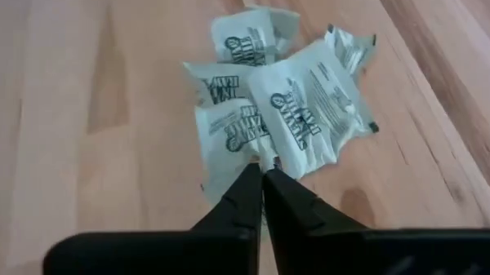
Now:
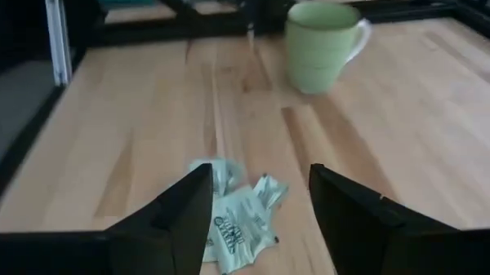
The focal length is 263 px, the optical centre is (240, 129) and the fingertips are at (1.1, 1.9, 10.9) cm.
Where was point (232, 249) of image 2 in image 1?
[302, 143]
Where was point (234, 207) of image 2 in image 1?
[301, 78]
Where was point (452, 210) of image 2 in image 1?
out of view
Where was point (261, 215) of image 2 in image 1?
[344, 90]
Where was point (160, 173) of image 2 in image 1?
[166, 52]
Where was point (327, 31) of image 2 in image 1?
out of view
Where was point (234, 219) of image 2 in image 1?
[302, 96]
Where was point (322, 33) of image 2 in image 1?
out of view
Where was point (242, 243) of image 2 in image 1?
[319, 134]
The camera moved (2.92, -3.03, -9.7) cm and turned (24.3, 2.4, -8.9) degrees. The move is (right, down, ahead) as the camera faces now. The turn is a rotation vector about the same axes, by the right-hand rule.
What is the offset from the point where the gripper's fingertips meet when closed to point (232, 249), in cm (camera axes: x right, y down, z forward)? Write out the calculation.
In image 1: (302, 143)
Lens distortion: small
With the camera's turn undone = (302, 143) rotated by (-24.3, -2.4, 8.9) degrees = (285, 274)
Shift in x = 285 - 232 = 53 px
Pixels from centre = 285 - 240 = 45 px
Depth = (focal length * move right - pixels from centre * move ahead) / shift = (263 * 2.92 - 45 * (-9.7)) / 53 = (767.96 - (-436.5)) / 53 = 1204.46 / 53 = 22.7 cm
Right of the camera = (x - centre x) * depth / focal length = (232 - 240) * 22.7 / 263 = -0.7 cm
Down from the camera = (y - centre y) * depth / focal length = (249 - 129) * 22.7 / 263 = 10.4 cm
Offset = (right, down, depth) - fingertips = (-0.7, 10.4, 22.7) - (1.1, 1.9, 10.9) = (-1.8, 8.5, 11.8) cm
Between the fingers? no
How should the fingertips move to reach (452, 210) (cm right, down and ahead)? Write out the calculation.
In image 1: out of view, so can't triangulate
Depth by eye ≈ 24.3 cm
Right of the camera ≈ 19.9 cm
Down from the camera ≈ 7.6 cm
Offset = (right, down, depth) - fingertips = (19.9, 7.6, 24.3) - (1.1, 1.9, 10.9) = (18.8, 5.7, 13.4) cm
Between the fingers? no
